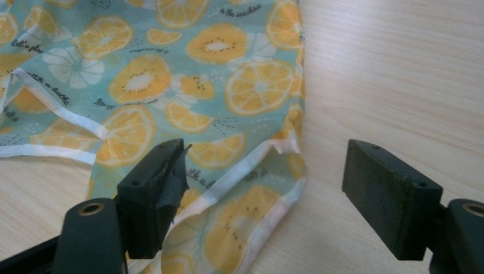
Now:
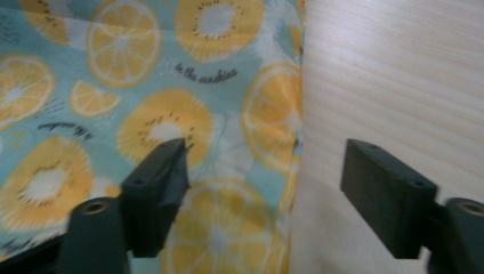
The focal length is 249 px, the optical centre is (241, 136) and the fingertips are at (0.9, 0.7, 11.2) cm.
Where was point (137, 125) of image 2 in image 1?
[198, 44]
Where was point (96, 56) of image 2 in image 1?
[163, 12]
